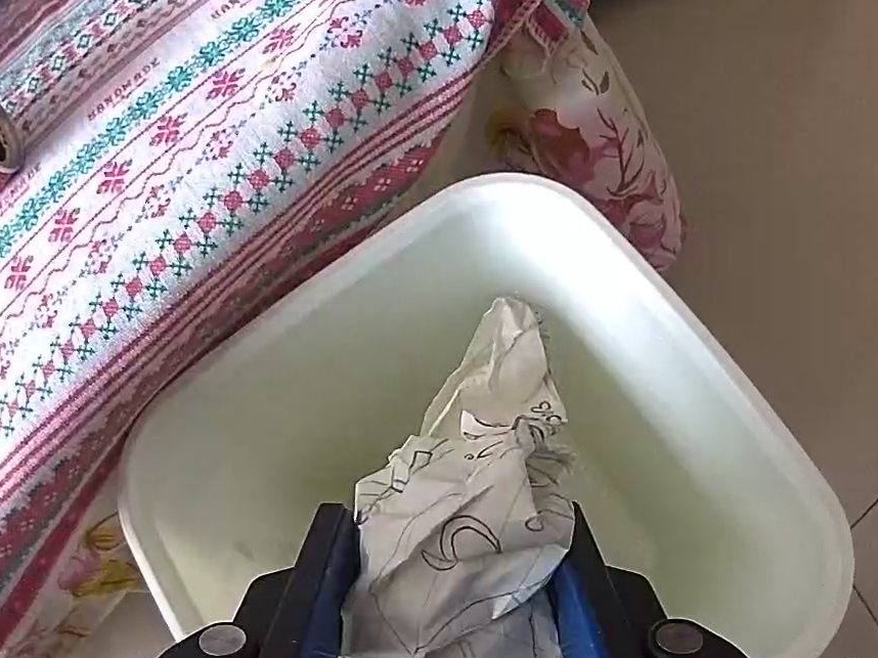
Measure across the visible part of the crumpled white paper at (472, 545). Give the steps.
Actual span ≈ 3.5 cm
Edge pixels: (359, 558), (574, 535)
Apparent span = √((574 − 359)² + (558 − 535)²) = 216 px
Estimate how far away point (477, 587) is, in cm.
9.1
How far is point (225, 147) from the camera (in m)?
0.201
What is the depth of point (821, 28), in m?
0.560
